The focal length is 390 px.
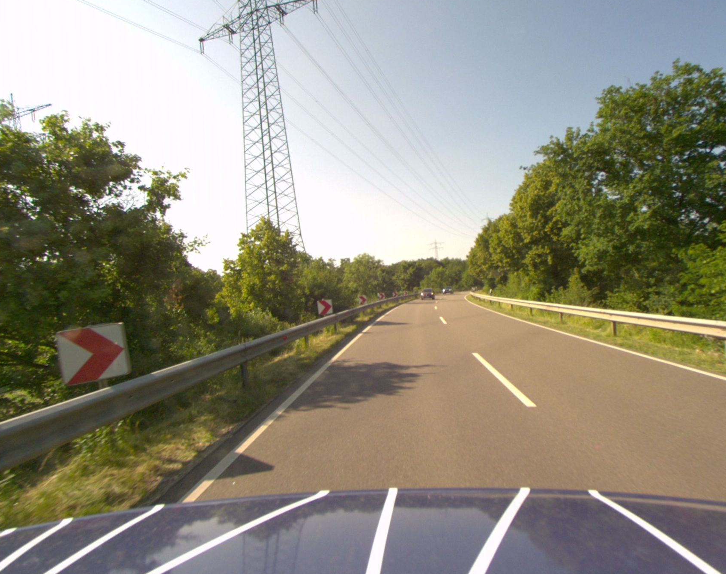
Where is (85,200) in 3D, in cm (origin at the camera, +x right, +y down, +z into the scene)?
(-567, -176, 858)

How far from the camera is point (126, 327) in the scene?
803cm

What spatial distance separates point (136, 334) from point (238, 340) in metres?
4.96

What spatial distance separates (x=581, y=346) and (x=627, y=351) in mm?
1204

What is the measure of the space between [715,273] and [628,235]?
16.0 feet

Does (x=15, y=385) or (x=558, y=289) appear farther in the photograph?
(x=558, y=289)

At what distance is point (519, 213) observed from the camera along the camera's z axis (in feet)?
81.8

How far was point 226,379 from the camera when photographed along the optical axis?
5.68 m

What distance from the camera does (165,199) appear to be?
9.32 m

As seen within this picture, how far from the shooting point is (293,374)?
26.3 feet

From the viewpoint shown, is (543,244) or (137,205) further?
(543,244)

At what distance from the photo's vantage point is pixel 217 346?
474 inches

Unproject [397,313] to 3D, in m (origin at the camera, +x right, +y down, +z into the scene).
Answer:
(2.37, 1.77, 25.85)

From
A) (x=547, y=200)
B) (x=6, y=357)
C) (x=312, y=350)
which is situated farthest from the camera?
(x=547, y=200)

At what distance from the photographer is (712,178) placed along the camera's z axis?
36.0 feet

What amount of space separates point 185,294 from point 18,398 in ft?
17.4

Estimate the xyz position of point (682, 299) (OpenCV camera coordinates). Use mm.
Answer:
(10597, 429, 12095)

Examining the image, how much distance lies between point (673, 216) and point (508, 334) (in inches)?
268

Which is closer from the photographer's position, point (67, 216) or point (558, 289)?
point (67, 216)

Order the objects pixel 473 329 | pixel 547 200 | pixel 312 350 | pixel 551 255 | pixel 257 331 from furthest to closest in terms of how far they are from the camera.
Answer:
1. pixel 547 200
2. pixel 551 255
3. pixel 473 329
4. pixel 257 331
5. pixel 312 350

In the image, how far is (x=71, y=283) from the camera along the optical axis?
6654 millimetres

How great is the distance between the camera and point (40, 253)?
726 cm

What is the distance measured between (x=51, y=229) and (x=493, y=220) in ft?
142
